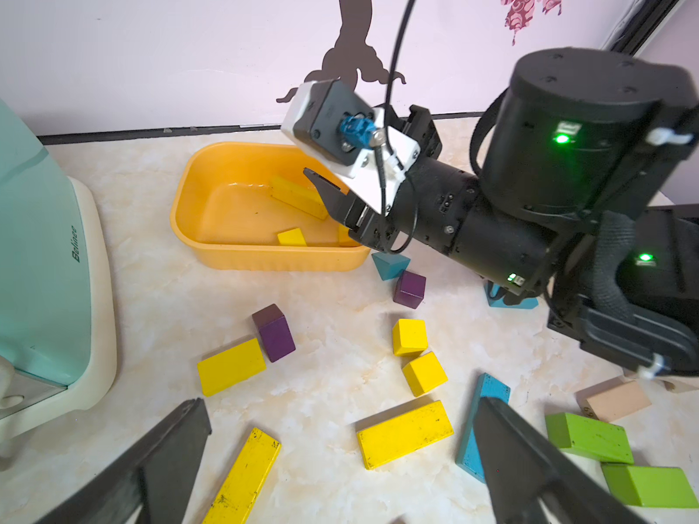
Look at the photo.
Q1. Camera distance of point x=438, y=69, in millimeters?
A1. 581 mm

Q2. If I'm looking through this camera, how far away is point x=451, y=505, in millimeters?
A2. 278 mm

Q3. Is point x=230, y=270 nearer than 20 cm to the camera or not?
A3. No

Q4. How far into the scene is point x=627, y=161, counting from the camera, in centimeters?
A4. 13.4 cm

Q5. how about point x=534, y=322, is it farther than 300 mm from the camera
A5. Yes

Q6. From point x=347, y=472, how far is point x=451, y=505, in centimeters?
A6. 9.8 cm

